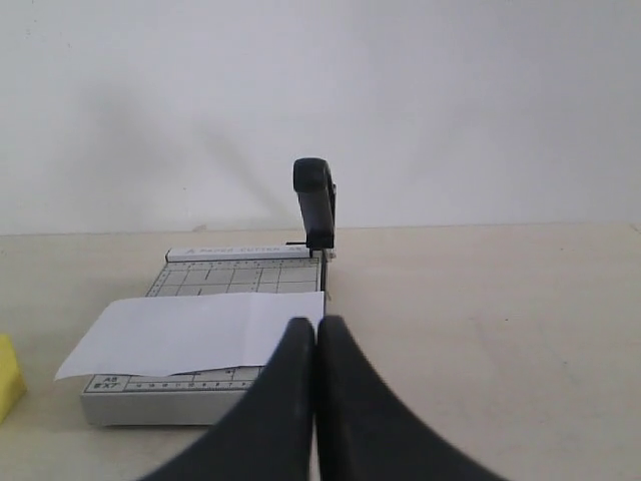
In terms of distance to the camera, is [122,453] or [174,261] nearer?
[122,453]

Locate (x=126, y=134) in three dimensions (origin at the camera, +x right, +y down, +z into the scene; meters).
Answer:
(-0.253, -0.105, 0.668)

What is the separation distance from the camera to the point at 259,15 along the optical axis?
588 millimetres

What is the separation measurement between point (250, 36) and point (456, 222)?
1.197 ft

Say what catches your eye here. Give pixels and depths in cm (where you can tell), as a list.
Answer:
- cutter blade [315,200]: 27.8 cm
- grey trimmer board [240,276]: 52.2 cm
- white paper [190,333]: 43.4 cm
- cube [6,376]

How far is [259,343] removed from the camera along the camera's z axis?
414 mm

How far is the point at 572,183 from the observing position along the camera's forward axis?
0.649m

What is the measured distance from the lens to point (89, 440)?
383 mm

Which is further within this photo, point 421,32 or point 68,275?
point 68,275

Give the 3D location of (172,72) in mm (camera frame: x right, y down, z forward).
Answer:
(-180, -176, 626)

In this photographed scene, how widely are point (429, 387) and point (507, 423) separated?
64 mm

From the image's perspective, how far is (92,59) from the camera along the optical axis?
2.059 ft

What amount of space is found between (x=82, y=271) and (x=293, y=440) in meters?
0.635

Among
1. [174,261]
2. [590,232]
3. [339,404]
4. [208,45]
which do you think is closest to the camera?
[339,404]

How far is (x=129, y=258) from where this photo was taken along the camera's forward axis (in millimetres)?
656

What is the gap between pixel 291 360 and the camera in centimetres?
9.4

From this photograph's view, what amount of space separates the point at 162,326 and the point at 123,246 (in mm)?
283

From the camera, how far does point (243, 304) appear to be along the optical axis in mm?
471
